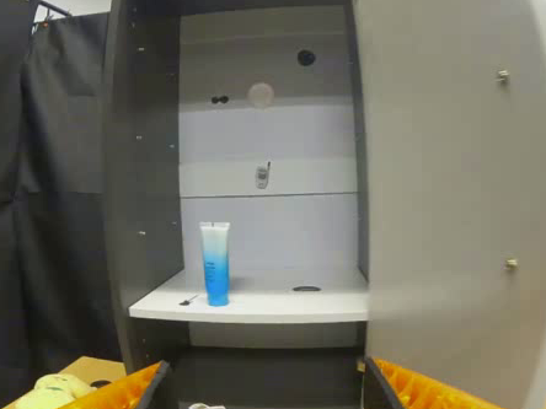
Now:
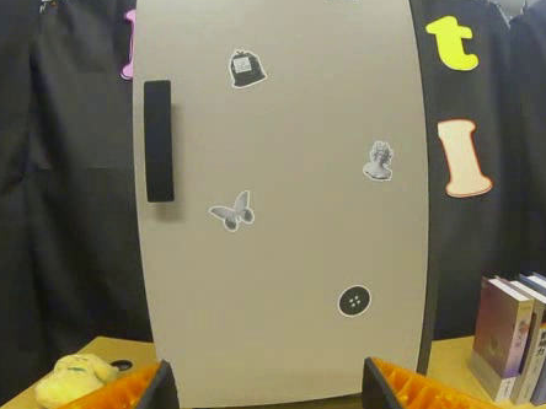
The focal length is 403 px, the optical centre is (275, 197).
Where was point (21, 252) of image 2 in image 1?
[10, 272]
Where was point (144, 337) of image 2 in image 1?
[129, 359]
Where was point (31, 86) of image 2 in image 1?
[22, 108]
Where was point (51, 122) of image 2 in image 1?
[40, 145]
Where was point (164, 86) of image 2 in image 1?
moved
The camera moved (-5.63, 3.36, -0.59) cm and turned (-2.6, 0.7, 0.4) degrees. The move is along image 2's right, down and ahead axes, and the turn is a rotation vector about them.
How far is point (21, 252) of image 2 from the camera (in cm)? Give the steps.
In image 1: (10, 272)
Lens distortion: too large to triangulate
Depth ≈ 98.7 cm
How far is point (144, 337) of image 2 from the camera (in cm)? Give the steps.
In image 1: (129, 359)
Lens distortion: too large to triangulate
Depth ≈ 104.4 cm
